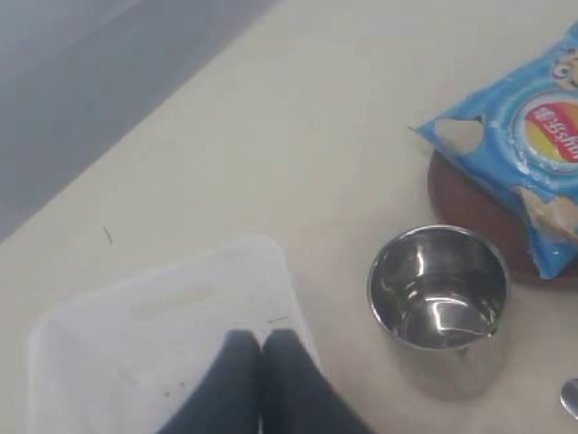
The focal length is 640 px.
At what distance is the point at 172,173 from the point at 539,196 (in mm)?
276

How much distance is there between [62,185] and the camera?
0.568 meters

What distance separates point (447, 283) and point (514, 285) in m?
0.051

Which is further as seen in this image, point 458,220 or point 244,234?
point 244,234

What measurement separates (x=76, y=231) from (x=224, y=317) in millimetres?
176

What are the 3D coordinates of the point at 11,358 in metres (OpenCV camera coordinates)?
(-0.201, 0.102, 0.462)

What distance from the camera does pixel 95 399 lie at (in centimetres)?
37.3

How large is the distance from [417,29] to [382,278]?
258 mm

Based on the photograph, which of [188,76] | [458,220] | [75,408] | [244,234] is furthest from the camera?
[188,76]

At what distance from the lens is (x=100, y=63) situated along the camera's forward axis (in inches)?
22.43

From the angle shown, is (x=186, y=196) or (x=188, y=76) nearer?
(x=186, y=196)

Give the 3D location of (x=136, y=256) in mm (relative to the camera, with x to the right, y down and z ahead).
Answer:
(-113, 29, 476)

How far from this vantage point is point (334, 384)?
0.381 metres

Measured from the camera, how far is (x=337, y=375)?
383 mm

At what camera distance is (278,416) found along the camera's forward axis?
8.7cm

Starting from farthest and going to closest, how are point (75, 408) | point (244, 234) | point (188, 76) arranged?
point (188, 76), point (244, 234), point (75, 408)

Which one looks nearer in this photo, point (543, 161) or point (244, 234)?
point (543, 161)

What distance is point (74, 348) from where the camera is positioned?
1.213 ft

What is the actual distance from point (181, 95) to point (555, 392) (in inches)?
14.67

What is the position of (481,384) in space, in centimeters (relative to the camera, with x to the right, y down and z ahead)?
(10.3, 9.0, 35.1)

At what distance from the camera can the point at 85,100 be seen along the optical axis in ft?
1.905

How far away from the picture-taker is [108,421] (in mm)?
375

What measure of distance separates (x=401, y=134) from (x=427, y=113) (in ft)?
0.081
